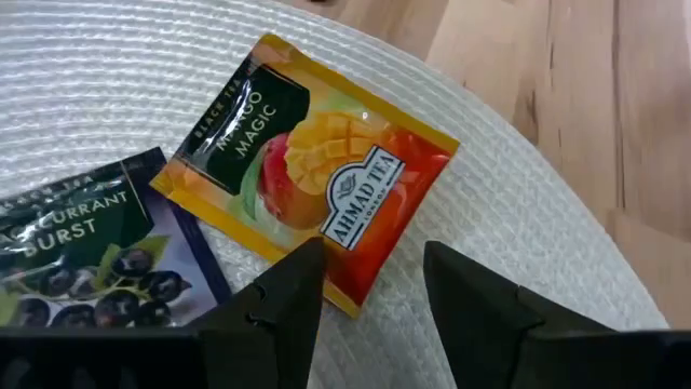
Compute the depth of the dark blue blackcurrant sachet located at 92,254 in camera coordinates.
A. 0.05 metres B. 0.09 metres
B. 0.09 metres
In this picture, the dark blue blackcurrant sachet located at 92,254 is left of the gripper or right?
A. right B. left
B. left
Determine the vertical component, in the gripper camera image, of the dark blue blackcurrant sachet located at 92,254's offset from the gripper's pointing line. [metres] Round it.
0.01 metres up
